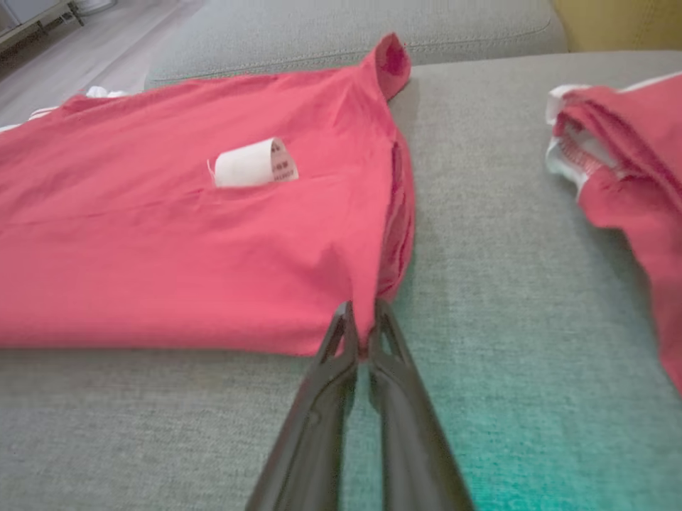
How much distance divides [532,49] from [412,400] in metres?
0.45

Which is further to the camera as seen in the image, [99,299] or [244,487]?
[99,299]

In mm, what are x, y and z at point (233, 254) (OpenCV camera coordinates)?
(-41, 0, 136)

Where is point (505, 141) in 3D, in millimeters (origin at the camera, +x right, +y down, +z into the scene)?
(82, -57, 173)

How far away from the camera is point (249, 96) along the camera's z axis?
0.820 feet

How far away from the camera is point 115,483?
0.10 m

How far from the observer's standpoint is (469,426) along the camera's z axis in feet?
0.30

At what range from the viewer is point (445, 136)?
0.18 meters

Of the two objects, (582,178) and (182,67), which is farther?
(182,67)

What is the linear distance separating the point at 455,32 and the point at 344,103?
0.27 m

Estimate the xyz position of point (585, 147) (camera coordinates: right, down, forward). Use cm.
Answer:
(9.3, -4.1, 13.0)

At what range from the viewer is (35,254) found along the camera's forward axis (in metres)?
0.16

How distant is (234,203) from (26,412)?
0.344 ft

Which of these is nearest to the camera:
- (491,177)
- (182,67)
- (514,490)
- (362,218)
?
(514,490)

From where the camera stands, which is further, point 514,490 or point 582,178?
point 582,178

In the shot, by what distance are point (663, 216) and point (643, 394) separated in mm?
50

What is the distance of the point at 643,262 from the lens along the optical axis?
8.8 centimetres

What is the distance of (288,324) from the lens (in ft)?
0.36

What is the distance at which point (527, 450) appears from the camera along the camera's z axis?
8.6cm

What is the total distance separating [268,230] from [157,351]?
2.30 inches

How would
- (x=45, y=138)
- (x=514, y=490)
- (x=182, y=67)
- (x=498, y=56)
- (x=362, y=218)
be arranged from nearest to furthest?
1. (x=514, y=490)
2. (x=362, y=218)
3. (x=45, y=138)
4. (x=498, y=56)
5. (x=182, y=67)

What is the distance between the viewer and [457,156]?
0.17 meters
